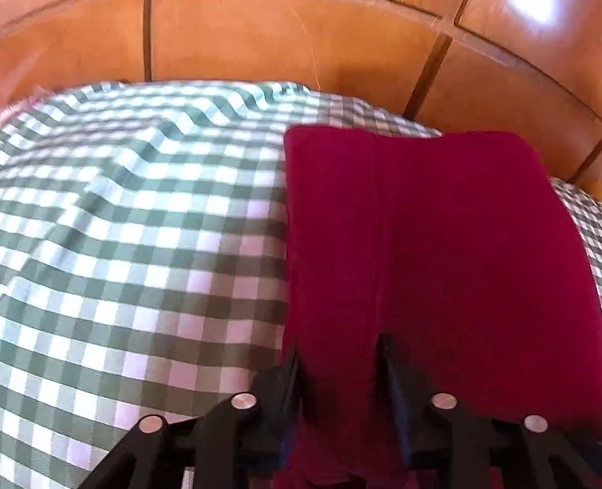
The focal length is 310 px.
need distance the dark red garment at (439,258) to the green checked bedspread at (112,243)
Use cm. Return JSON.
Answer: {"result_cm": 20.4}
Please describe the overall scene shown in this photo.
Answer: A dark red piece of fabric lies on a green and white checked cloth, with brownish-orange tiles visible at the top. The black jaws of a gripper extend into the view from the bottom and are positioned at the red fabric.
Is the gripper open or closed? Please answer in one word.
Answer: Open
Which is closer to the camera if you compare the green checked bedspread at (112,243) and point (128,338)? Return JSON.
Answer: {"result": "point (128,338)"}
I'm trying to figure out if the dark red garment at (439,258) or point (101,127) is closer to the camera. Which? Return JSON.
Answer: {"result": "dark red garment at (439,258)"}
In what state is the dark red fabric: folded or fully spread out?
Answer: It appears folded.
